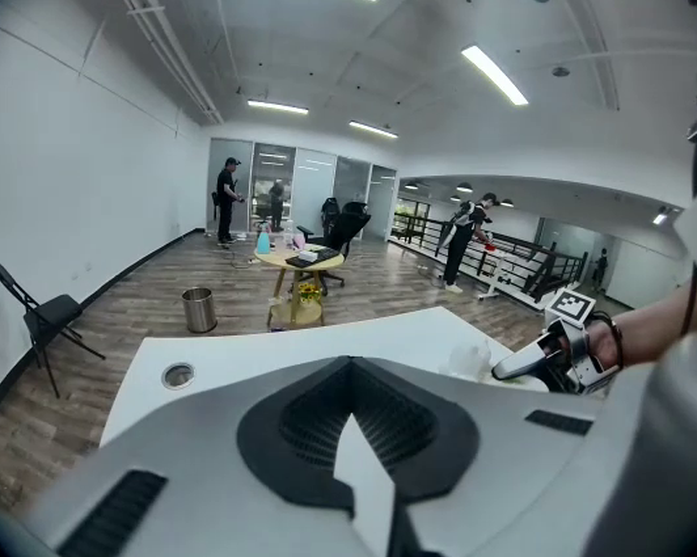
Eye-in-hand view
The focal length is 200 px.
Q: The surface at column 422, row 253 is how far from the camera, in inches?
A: approximately 204 in
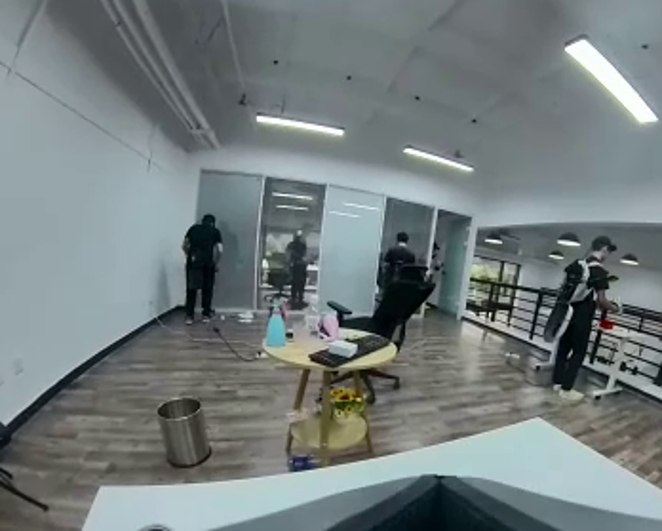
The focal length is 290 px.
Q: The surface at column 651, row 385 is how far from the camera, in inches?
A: approximately 71 in
